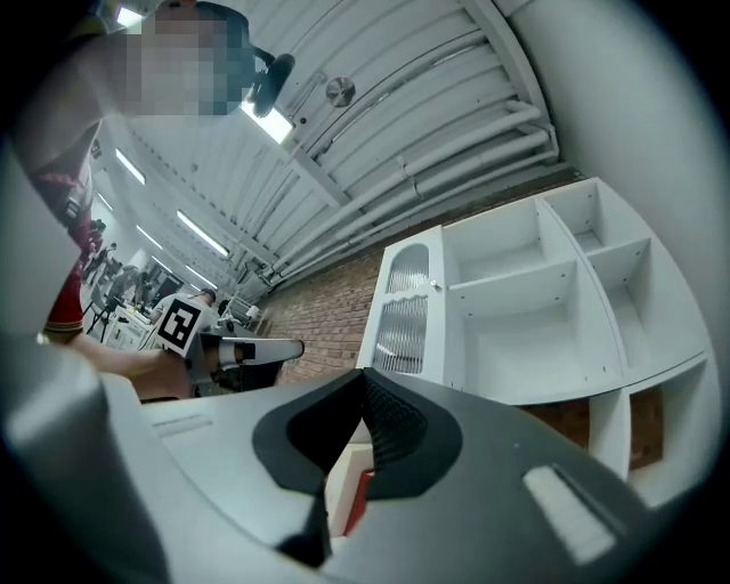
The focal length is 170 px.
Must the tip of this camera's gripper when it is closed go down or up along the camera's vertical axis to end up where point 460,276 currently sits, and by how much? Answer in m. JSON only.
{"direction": "up", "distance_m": 0.105}

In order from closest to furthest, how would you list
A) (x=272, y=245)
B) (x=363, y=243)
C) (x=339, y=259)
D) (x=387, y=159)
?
(x=387, y=159)
(x=363, y=243)
(x=339, y=259)
(x=272, y=245)

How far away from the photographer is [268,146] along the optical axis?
1221 mm

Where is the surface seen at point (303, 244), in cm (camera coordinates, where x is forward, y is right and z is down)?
(192.2, -72.0, -50.3)

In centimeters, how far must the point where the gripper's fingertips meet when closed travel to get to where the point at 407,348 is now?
49.6

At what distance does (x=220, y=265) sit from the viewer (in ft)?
12.36

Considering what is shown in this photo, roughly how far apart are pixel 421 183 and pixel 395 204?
264 mm

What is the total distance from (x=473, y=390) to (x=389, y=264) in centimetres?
60.8

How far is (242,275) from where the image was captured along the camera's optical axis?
3.39m

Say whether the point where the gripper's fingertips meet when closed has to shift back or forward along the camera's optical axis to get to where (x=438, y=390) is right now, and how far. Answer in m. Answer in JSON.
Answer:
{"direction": "back", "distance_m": 0.032}

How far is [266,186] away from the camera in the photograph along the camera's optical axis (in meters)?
1.79

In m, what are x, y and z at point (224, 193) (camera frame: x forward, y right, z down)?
(1.952, -2.113, -1.411)

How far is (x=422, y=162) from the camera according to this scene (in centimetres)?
96.5

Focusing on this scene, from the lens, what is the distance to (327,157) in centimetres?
142.3

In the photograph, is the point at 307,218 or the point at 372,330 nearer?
the point at 372,330

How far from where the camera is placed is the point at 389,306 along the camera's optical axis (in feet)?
2.12

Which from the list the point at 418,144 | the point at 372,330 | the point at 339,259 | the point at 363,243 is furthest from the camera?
the point at 339,259

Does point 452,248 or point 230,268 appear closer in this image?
point 452,248

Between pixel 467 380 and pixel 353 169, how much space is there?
1832mm

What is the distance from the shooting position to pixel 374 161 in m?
1.38

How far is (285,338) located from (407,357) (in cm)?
170.7

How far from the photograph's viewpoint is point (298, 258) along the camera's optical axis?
2257 millimetres

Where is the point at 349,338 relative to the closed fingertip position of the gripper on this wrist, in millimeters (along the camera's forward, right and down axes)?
(1049, -102, 296)

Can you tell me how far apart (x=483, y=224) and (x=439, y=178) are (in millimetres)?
636

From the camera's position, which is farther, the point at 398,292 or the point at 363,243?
the point at 363,243

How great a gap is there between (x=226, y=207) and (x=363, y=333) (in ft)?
9.62

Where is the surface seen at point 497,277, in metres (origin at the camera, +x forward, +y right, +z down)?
(0.422, 0.379, -0.028)
